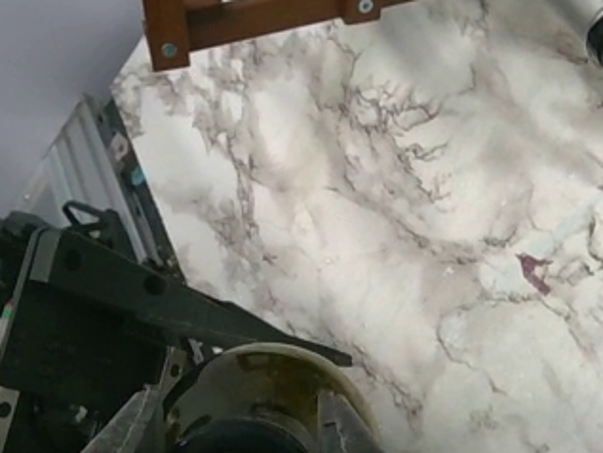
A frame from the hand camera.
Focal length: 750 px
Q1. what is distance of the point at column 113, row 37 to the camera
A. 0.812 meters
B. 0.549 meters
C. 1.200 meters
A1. A.

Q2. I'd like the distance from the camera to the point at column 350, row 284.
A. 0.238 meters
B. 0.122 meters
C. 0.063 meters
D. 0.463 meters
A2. D.

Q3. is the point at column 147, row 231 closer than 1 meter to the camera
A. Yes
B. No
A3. A.

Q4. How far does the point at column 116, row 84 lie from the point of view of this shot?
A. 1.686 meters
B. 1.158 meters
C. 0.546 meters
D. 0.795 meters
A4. D.

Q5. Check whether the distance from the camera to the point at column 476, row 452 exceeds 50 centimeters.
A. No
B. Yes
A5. A.

